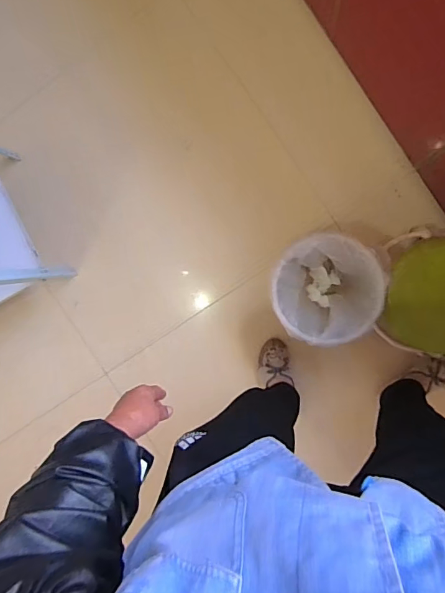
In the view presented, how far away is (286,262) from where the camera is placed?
1009mm

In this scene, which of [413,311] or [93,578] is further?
[413,311]

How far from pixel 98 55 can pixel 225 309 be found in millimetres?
787

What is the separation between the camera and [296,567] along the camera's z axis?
262 millimetres

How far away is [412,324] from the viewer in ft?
3.648

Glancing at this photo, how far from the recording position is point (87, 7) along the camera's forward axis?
1.260 m

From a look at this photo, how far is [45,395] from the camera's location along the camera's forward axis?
5.429ft

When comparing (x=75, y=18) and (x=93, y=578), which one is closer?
(x=93, y=578)

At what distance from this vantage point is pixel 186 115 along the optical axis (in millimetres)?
1302

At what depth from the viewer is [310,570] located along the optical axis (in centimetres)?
25.5

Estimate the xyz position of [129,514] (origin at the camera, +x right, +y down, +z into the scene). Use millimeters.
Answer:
(-102, 240, 497)

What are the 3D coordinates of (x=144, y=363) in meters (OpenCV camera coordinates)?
(-0.233, 0.199, 1.350)

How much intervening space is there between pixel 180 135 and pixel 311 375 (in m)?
0.783

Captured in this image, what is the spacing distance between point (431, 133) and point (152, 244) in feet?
2.604

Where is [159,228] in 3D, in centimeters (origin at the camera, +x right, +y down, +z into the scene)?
(-19.0, -20.5, 136.3)

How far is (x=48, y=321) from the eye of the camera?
150.1 centimetres

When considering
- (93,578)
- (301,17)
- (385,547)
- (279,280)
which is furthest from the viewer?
(301,17)

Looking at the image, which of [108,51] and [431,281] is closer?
[431,281]

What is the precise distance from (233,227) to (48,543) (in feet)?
3.572

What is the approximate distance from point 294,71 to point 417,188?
458 millimetres

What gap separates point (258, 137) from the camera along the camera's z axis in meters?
1.310

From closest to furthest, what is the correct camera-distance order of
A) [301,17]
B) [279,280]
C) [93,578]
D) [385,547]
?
[385,547] → [93,578] → [279,280] → [301,17]

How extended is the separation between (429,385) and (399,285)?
0.945ft
